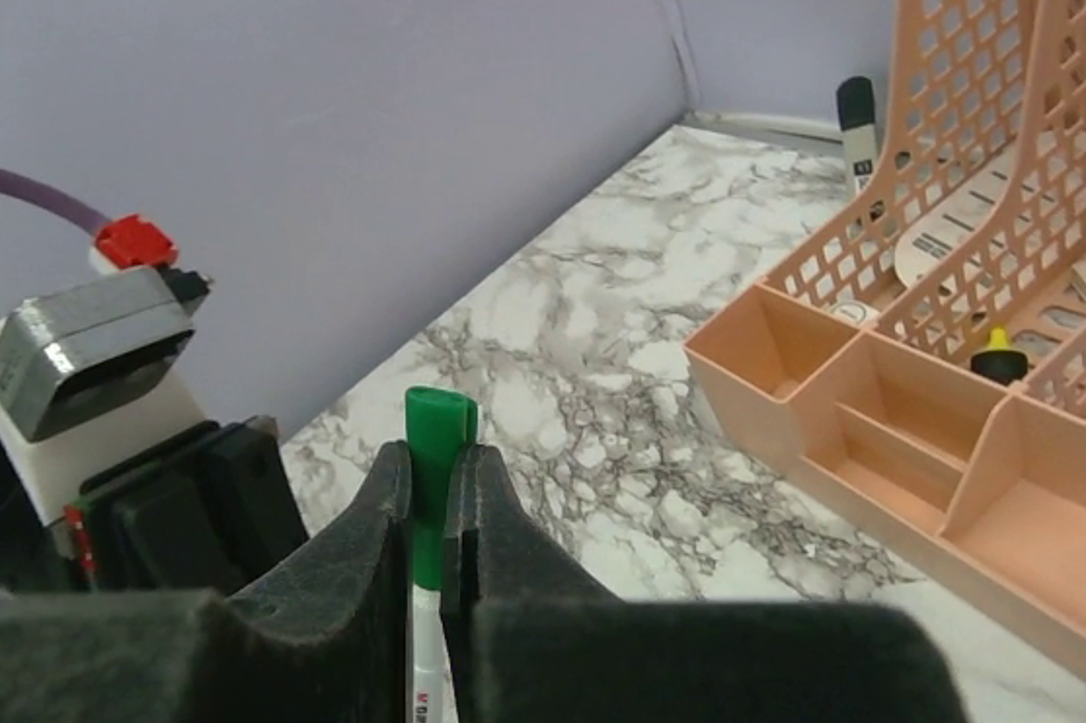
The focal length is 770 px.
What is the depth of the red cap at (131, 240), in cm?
21.9
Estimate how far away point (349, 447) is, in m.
0.714
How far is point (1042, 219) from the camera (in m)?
0.434
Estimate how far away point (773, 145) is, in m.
0.723
